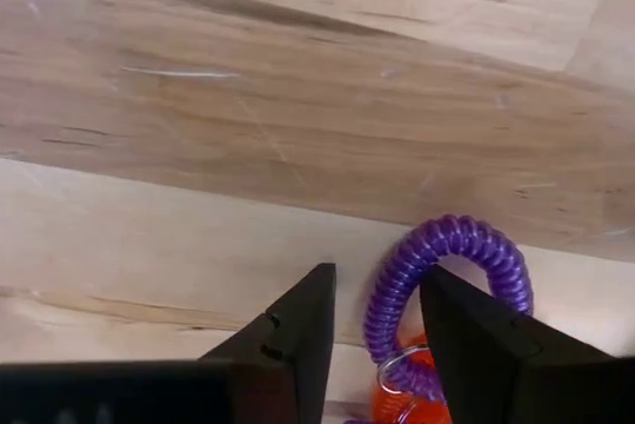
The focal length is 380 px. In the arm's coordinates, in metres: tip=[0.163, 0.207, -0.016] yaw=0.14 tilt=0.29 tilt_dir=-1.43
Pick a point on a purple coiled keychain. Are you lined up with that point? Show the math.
Purple coiled keychain: pixel (458, 265)
Spot straight below the gripper: (379, 278)
Error right in the picture ~ 0.022 m
Error up in the picture ~ 0.005 m
Picture right, in the arm's axes = (cos(yaw), sin(yaw)) = (cos(0.14), sin(0.14)) = (0.990, 0.140)
Picture up, in the arm's axes = (-sin(yaw), cos(yaw)) = (-0.140, 0.990)
Move = error right * picture right + error up * picture up = 0.022 * (0.990, 0.140) + 0.005 * (-0.140, 0.990) = (0.021, 0.008) m
New position = tip + move = (0.163, 0.207) + (0.021, 0.008) = (0.184, 0.215) m
Length of the move = sqrt(0.021**2 + 0.008**2) = 0.022 m
Lined up (within 0.02 m)? 0.022 >= 0.02, so no
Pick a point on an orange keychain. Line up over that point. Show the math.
Orange keychain: pixel (387, 403)
Spot straight below the gripper: (379, 278)
Error right in the picture ~ 0.006 m
Error up in the picture ~ -0.058 m
Picture right, in the arm's axes = (cos(yaw), sin(yaw)) = (cos(0.14), sin(0.14)) = (0.990, 0.140)
Picture up, in the arm's axes = (-sin(yaw), cos(yaw)) = (-0.140, 0.990)
Move = error right * picture right + error up * picture up = 0.006 * (0.990, 0.140) + (-0.058) * (-0.140, 0.990) = (0.014, -0.057) m
New position = tip + move = (0.163, 0.207) + (0.014, -0.057) = (0.177, 0.150) m
Length of the move = sqrt(0.014**2 + (-0.057)**2) = 0.059 m
Lined up before the move (within 0.02 m)? 0.059 >= 0.02, so no
